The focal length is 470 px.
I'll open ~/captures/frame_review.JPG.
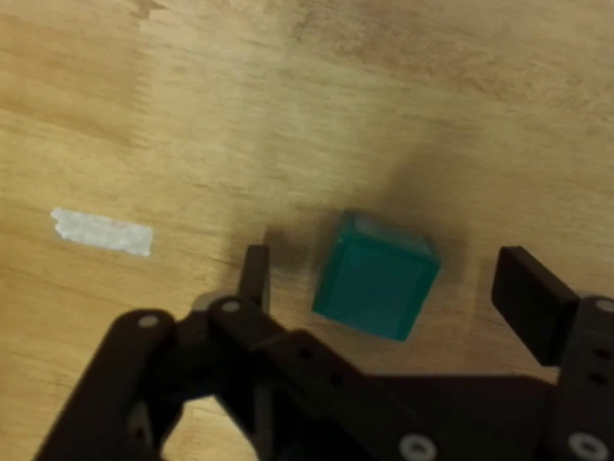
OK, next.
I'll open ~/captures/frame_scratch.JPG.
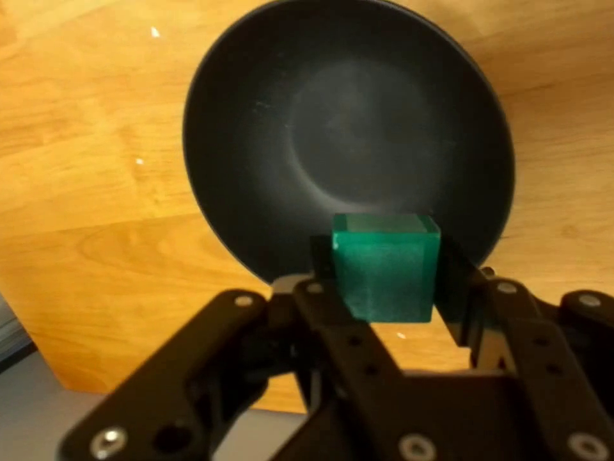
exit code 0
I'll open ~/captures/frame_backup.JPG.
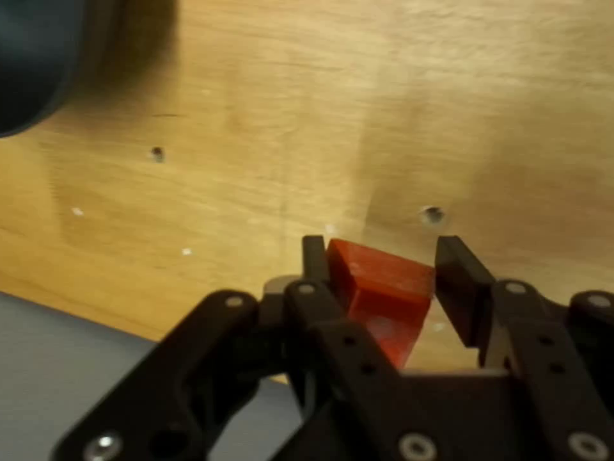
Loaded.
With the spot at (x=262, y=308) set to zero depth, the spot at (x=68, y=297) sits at 23.6 cm.
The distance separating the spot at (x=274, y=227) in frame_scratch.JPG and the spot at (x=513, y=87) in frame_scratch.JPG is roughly 15.9 cm.
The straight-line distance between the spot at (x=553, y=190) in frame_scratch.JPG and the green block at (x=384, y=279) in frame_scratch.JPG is 16.4 cm.
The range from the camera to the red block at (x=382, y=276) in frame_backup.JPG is 15.3 cm.
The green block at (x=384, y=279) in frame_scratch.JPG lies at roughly 15.1 cm from the camera.
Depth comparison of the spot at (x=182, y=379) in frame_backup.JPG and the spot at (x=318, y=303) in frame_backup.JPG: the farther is the spot at (x=318, y=303) in frame_backup.JPG.
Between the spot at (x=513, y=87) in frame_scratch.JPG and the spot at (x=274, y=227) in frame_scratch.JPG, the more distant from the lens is the spot at (x=274, y=227) in frame_scratch.JPG.
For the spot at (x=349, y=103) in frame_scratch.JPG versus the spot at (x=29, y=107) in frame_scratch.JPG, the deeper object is the spot at (x=29, y=107) in frame_scratch.JPG.
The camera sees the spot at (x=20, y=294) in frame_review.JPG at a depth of 19.8 cm.
